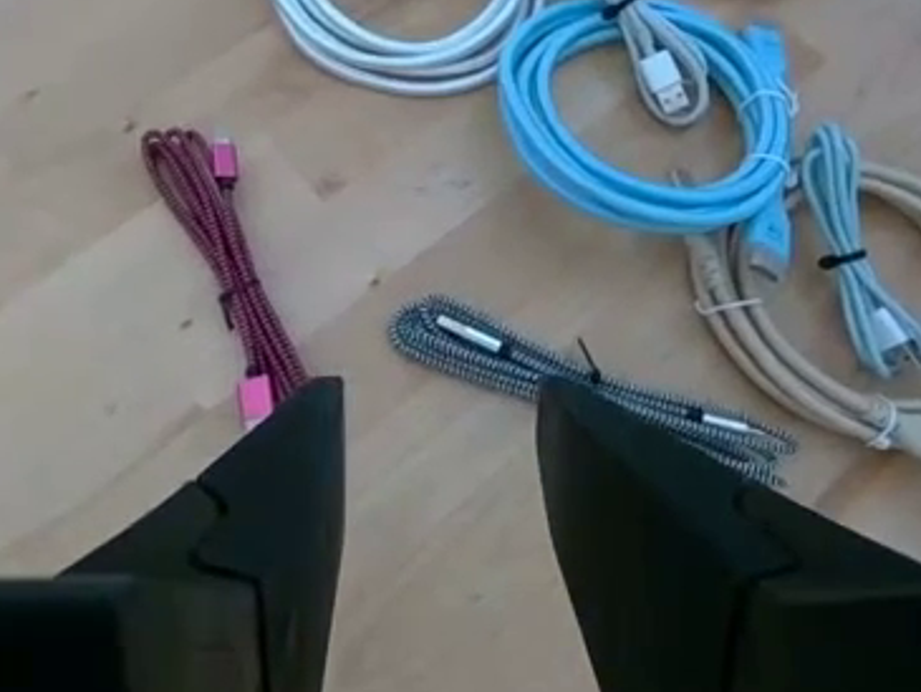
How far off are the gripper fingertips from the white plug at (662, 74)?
323 mm.
